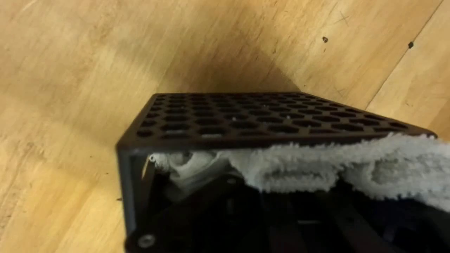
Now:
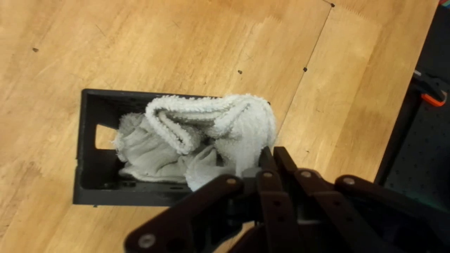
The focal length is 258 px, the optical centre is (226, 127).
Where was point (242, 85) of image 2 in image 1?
[323, 59]
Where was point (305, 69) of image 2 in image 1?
[410, 45]
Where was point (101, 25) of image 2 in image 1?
out of view
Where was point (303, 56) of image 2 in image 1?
[414, 25]
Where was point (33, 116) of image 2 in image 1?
[23, 79]
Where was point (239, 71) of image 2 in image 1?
[325, 39]
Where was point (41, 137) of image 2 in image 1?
[39, 110]
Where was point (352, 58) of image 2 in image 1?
out of view
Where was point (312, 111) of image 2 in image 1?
[400, 103]
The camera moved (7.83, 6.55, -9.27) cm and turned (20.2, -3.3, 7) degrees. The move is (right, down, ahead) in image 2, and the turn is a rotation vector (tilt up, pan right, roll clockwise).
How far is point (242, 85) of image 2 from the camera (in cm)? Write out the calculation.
Same point in image 1: (323, 59)
Lens distortion: small
With the camera's turn undone = (323, 59) rotated by (-20.2, 3.3, -7) degrees = (333, 139)
Shift in x = 333 - 242 = 91 px
Pixels from centre = 333 - 226 = 107 px
Depth = (focal length * move right - pixels from centre * move ahead) / shift = (258 * 7.83 - 107 * (-9.27)) / 91 = (2020.14 - (-991.89)) / 91 = 3012.03 / 91 = 33.1 cm
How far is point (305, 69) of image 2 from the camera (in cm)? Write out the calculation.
Same point in image 1: (410, 45)
Lens distortion: small
With the camera's turn undone = (410, 45) rotated by (-20.2, 3.3, -7) degrees = (415, 115)
Shift in x = 415 - 305 = 110 px
Pixels from centre = 415 - 226 = 189 px
Depth = (focal length * move right - pixels from centre * move ahead) / shift = (258 * 7.83 - 189 * (-9.27)) / 110 = (2020.14 - (-1752.03)) / 110 = 3772.17 / 110 = 34.3 cm
